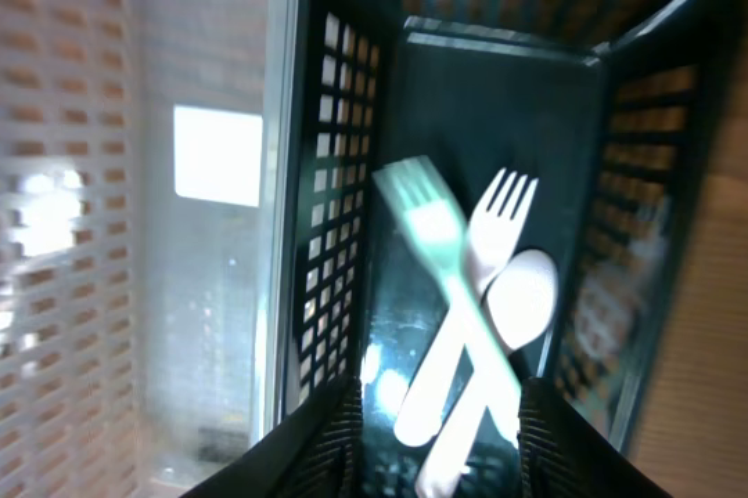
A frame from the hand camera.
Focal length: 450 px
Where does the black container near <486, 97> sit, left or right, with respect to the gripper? right
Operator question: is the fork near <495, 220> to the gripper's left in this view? no
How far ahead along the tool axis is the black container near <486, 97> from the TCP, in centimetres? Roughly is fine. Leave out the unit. 15
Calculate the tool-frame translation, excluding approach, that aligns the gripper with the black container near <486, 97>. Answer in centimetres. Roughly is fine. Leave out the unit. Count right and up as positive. (2, 5)
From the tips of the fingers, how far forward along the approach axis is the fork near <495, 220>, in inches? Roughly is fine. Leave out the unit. 5
